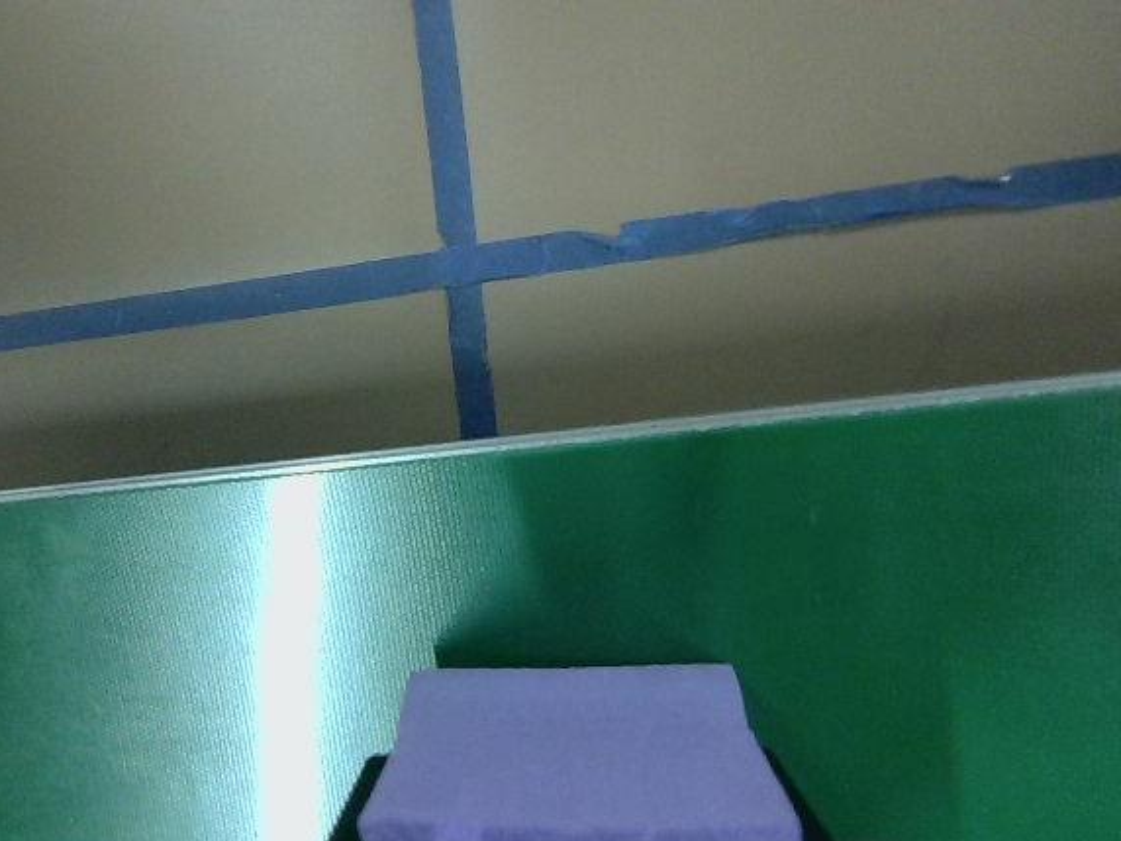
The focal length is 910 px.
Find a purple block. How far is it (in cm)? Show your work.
Position in the image: (583, 775)
Edges: (369, 802), (790, 802)
Size in the image = 790 - 369 = 421 px
Actual size ≈ 6.1 cm
Distance = focal length · actual size / size in the image = 910 · 6.1 / 421 = 13.2 cm
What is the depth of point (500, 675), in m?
0.170
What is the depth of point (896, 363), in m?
0.222
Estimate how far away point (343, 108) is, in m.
0.236
